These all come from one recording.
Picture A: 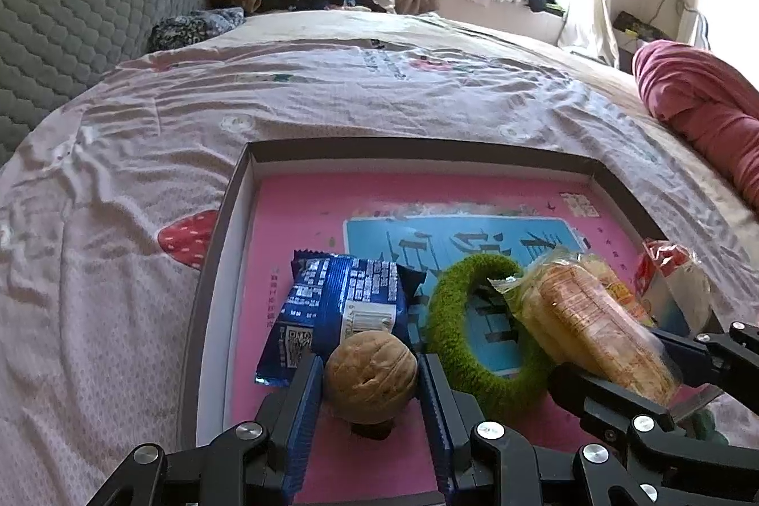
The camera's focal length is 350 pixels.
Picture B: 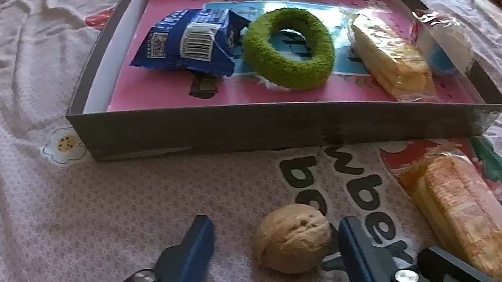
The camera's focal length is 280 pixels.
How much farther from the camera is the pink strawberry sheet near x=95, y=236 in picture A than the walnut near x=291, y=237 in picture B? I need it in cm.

8.3 centimeters.

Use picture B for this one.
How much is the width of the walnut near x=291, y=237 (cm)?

3.2 centimeters.

